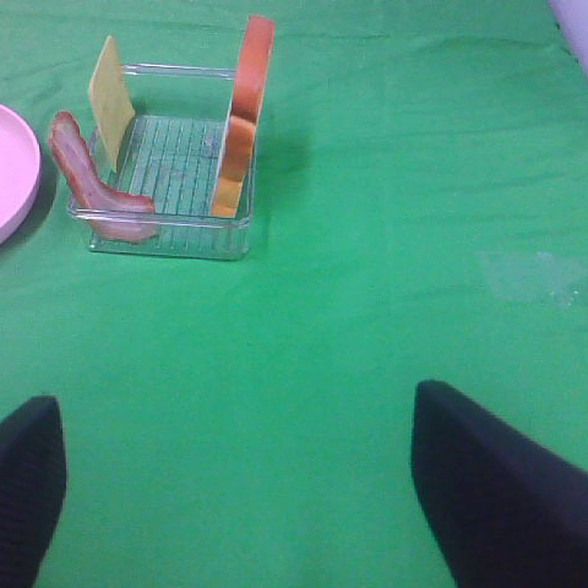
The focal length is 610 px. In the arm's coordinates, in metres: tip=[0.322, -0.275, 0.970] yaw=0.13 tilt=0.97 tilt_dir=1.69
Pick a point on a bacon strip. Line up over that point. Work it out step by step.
Bacon strip: pixel (94, 195)
Where the gripper would land: below the picture
Gap right in the picture ~ -0.088 m
Gap up in the picture ~ 0.263 m
Picture right, in the arm's axes = (cos(yaw), sin(yaw)) = (cos(0.13), sin(0.13)) = (0.992, 0.130)
Picture up, in the arm's axes = (-sin(yaw), cos(yaw)) = (-0.130, 0.992)
Move = gap right * picture right + gap up * picture up = -0.088 * (0.992, 0.130) + 0.263 * (-0.130, 0.992) = (-0.121, 0.249) m
New position = tip + move = (0.322, -0.275) + (-0.121, 0.249) = (0.201, -0.026) m
Distance to move = sqrt((-0.121)**2 + 0.249**2) = 0.277 m
Lined up before moving (within 0.02 m)? 0.277 >= 0.02, so no
